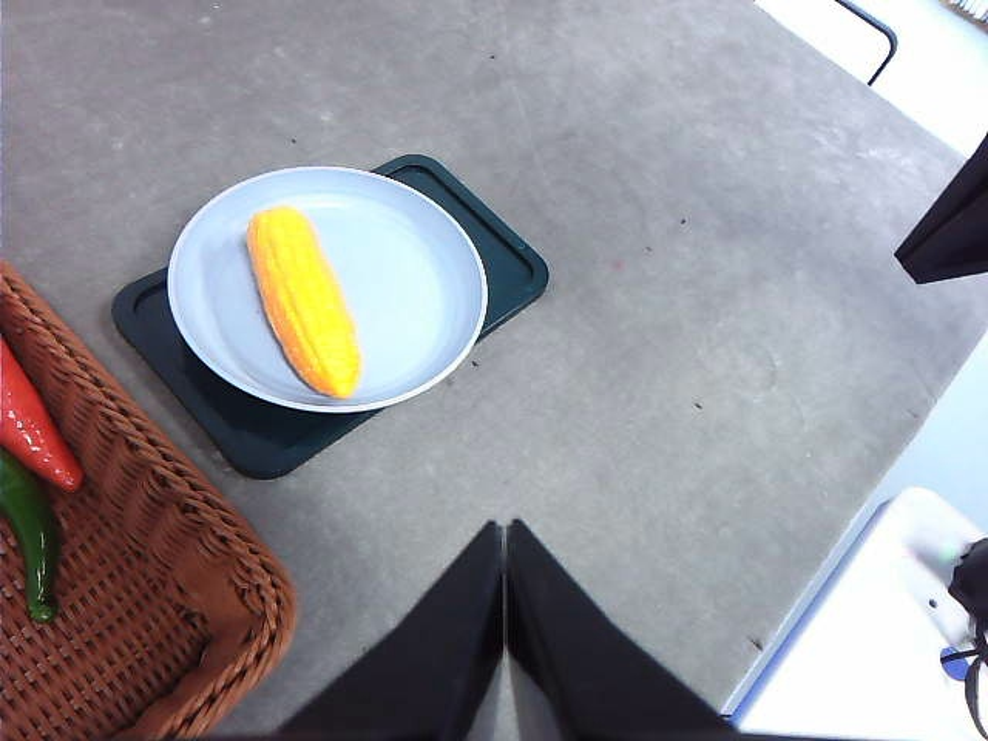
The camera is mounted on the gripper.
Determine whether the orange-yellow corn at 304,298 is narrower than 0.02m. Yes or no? No
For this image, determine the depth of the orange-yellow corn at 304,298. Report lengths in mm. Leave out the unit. 444
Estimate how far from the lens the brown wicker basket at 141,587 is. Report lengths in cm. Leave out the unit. 35.8
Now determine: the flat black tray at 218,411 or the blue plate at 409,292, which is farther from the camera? blue plate
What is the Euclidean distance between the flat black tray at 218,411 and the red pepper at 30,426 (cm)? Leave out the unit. 9.5
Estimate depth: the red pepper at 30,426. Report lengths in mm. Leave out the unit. 360
